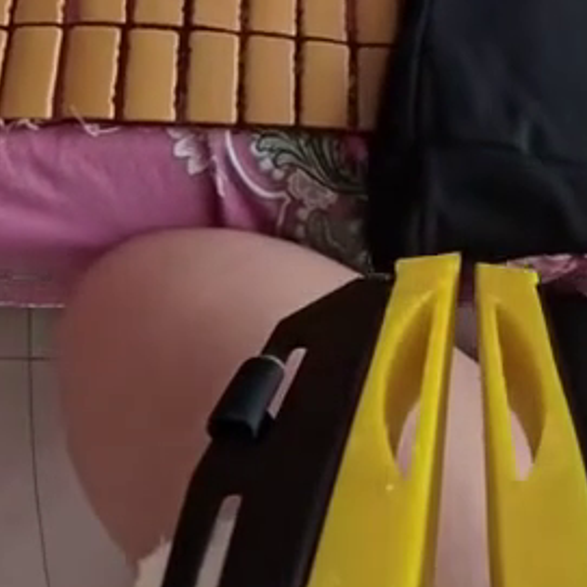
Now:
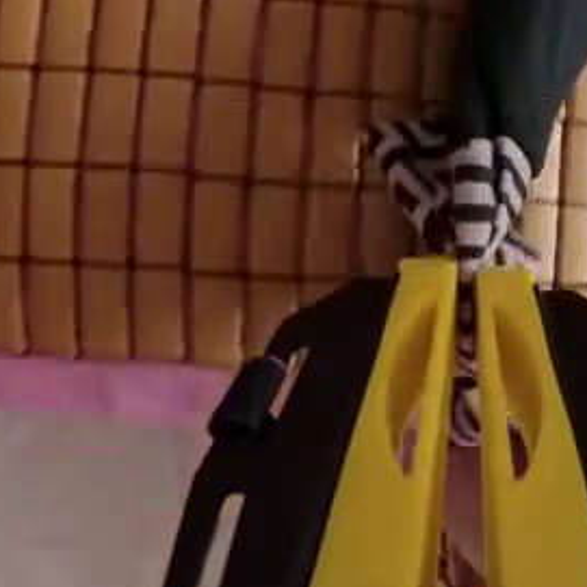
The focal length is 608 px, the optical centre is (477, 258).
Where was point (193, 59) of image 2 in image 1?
out of view
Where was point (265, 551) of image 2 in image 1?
on the gripper
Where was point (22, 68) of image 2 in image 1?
out of view
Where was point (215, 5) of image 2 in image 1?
out of view
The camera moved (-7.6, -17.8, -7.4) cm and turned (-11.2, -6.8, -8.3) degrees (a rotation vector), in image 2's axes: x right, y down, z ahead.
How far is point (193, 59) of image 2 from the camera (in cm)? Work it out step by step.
In image 1: out of view, so can't triangulate
Estimated depth ≈ 24.6 cm
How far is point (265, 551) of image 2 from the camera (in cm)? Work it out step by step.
In image 1: it moves with the camera, so can't triangulate
Estimated depth ≈ 6.6 cm
